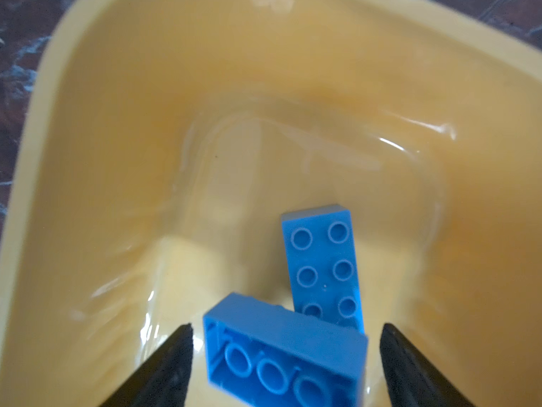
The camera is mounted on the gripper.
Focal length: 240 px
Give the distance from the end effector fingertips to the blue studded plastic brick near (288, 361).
0.7 centimeters
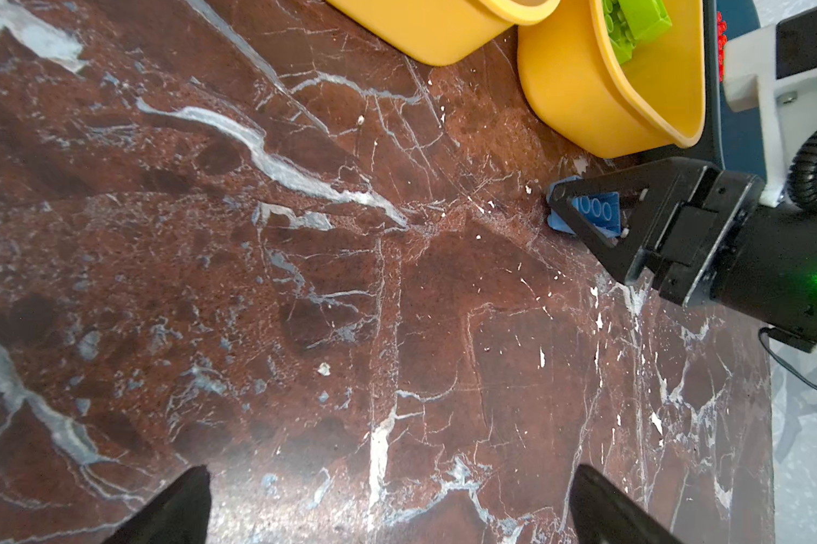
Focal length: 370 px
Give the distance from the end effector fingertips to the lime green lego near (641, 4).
37.0 centimeters
